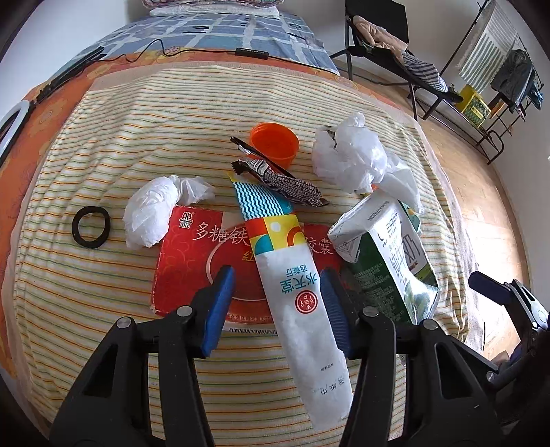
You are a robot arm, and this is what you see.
1. Work out how far the striped cloth at [138, 113] is from the camera's viewpoint. (in mm) Return JSON.
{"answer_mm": 181}
2. Please report the distance between the lens and the flat red box at [193, 261]. (in mm) Return JSON.
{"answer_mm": 123}
3. Is the dark wrapper at [285, 179] nearer than 71 mm to the camera or not? Return JSON.
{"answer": false}
4. Who's farther from the camera here, the spot at [113, 286] or the orange cap at [275, 141]? Return JSON.
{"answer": "orange cap at [275, 141]"}
5. How do the long white wet-wipe packet at [303, 309] and the spot at [271, 206] compare, which is closer to the camera? Return JSON.
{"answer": "long white wet-wipe packet at [303, 309]"}
6. what is distance of the spot at [163, 261] to the camera
(in mm) Return JSON.
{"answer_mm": 116}
7. Compute the depth of the spot at [365, 220] in camera coordinates. (in mm) Return JSON.
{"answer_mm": 134}
